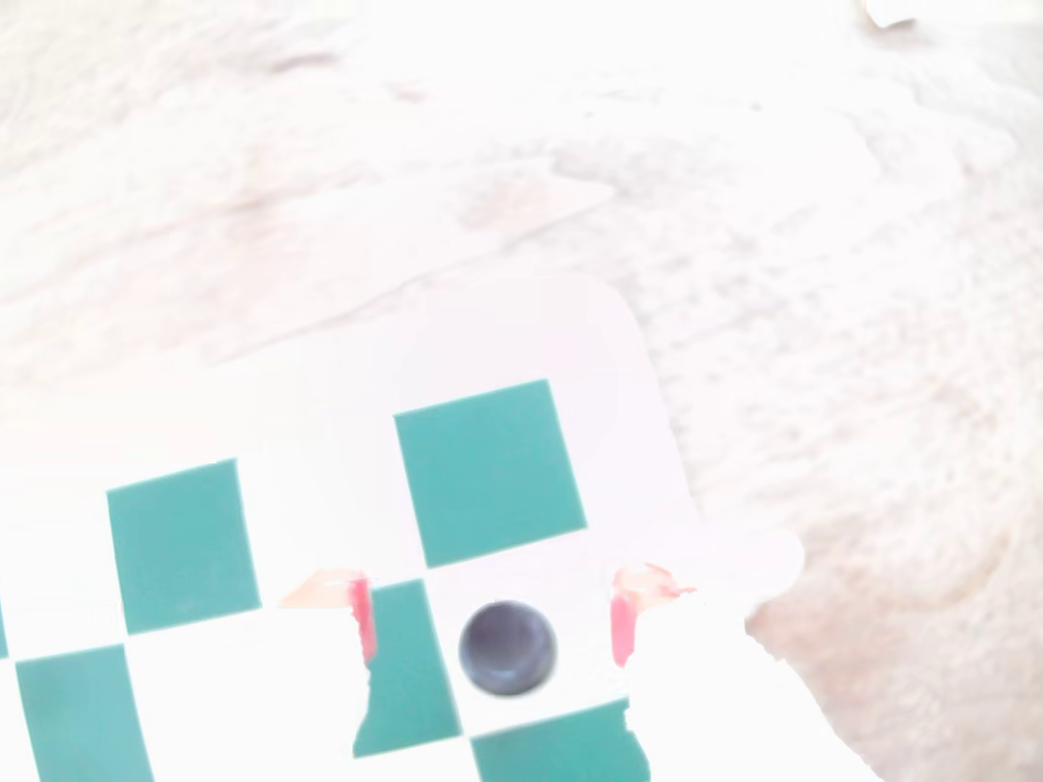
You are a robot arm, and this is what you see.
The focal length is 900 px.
The rook at x=507, y=648 appears at a camera distance of 17.2 centimetres.
To fit around the rook at x=507, y=648, the fingers should spread 2.0 centimetres.
